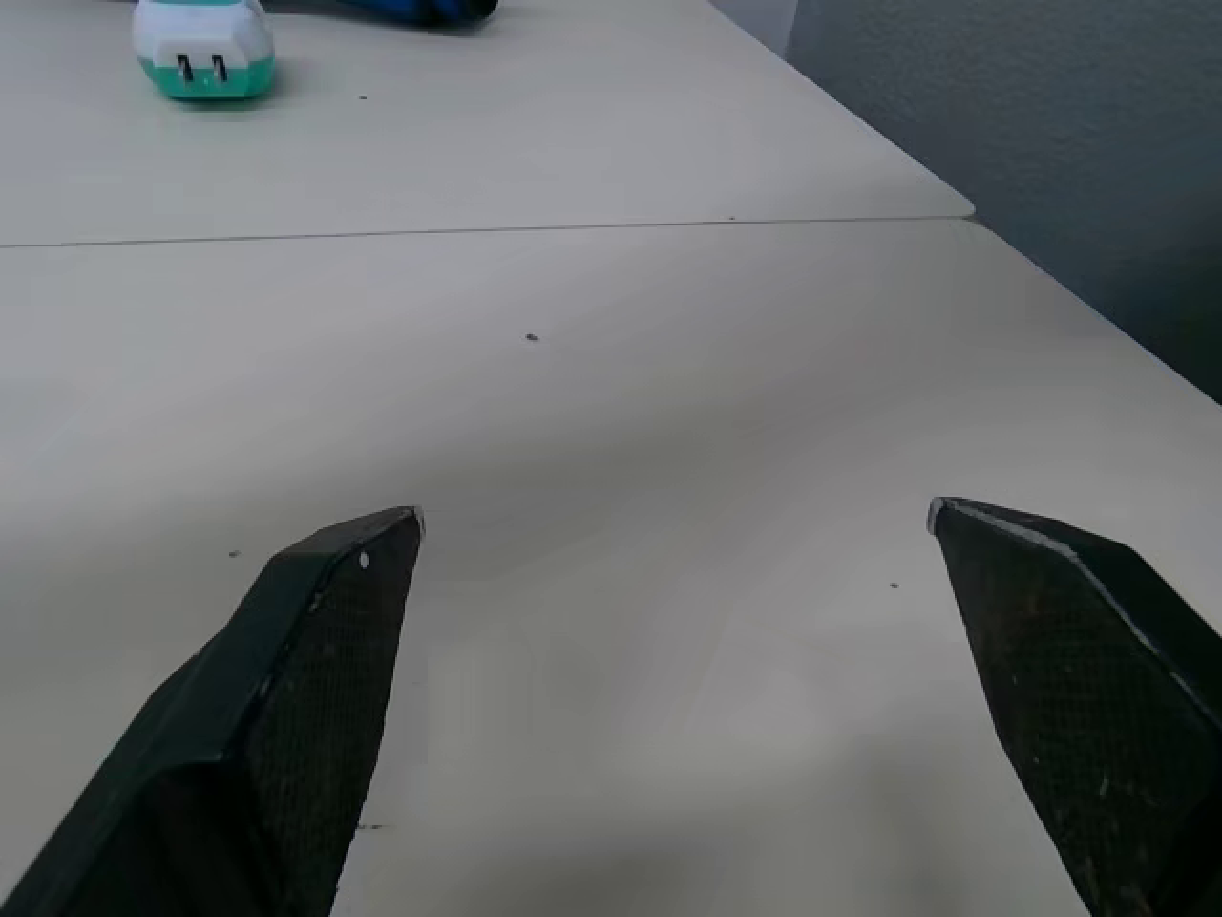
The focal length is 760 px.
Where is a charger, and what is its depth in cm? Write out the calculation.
Pixel: (205, 46)
Endpoints: (134, 50), (273, 50)
Apparent span = 273 - 134 = 139 px
True span: about 5.4 cm
Distance = focal length * true span / apparent span = 760 * 5.4 / 139 = 29.5 cm
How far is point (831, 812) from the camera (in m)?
0.118
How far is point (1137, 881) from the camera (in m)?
0.064
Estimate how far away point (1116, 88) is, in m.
0.479
